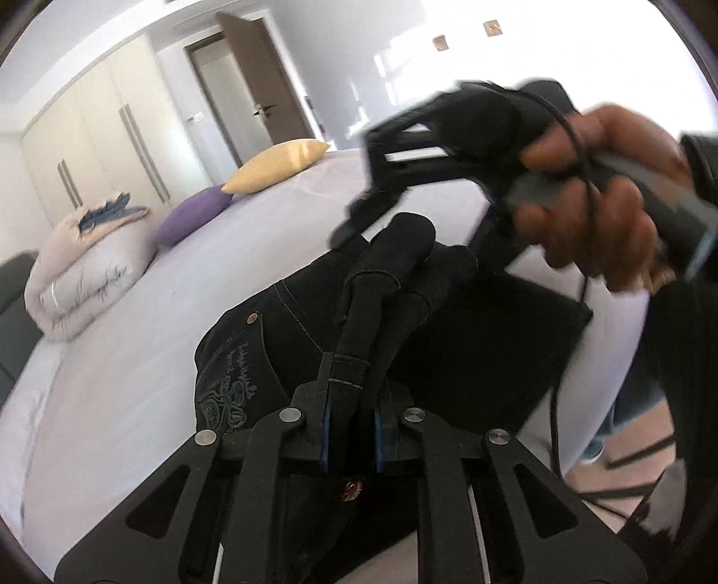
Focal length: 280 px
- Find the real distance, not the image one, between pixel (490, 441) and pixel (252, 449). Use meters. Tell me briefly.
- The real-world distance between pixel (490, 441) and pixel (252, 449) is approximately 0.064 metres.
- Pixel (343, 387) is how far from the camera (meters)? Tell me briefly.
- The camera is separated from pixel (343, 387) by 0.087 metres.
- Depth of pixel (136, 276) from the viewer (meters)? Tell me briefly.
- Seen from the camera, pixel (136, 276) lies at a depth of 0.862 metres.
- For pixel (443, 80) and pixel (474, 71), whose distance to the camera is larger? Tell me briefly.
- Seen from the camera, of pixel (443, 80) and pixel (474, 71) the further one is pixel (443, 80).
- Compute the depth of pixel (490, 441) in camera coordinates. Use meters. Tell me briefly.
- The distance between the lens and pixel (490, 441) is 0.064 metres.
